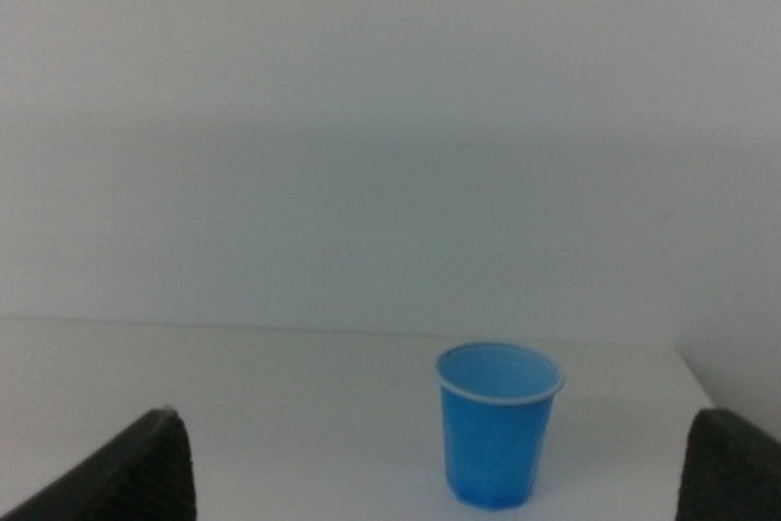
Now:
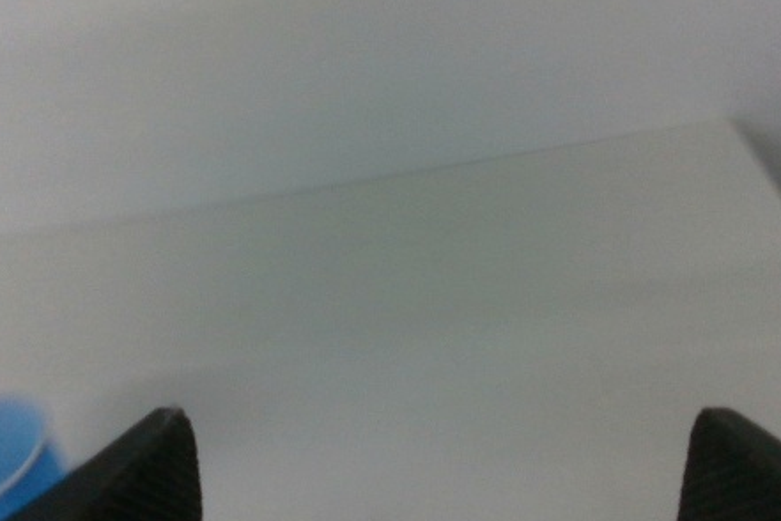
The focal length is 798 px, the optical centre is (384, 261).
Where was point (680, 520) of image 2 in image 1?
on the gripper
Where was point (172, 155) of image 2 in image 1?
[147, 260]
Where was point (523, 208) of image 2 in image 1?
hidden
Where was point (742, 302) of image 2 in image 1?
hidden
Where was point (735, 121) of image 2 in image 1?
[689, 344]
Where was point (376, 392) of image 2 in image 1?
[295, 500]
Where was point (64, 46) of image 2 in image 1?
[79, 134]
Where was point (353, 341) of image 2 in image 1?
[282, 453]
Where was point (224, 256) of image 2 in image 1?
[168, 364]
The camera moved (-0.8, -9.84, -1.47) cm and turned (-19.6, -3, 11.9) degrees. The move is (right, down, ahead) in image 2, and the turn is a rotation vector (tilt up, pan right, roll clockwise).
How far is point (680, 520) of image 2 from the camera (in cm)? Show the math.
In image 1: it moves with the camera, so can't triangulate
Depth by eye ≈ 11.9 cm
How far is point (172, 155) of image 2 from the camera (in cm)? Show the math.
In image 1: (147, 260)
Lens distortion: small
Without the rotation = (147, 260) rotated by (19.6, 3, -11.9) degrees = (157, 28)
Disparity in y = 28 - 155 = -127 px
Pixels from centre = 28 - 261 = -233 px
Depth = (focal length · move down - pixels from centre · move ahead) / disparity = (798 · (-9.84) - (-233) · (-1.47)) / (-127) = (-7852.32 - 342.51) / (-127) = -8194.83 / (-127) = 64.5 cm
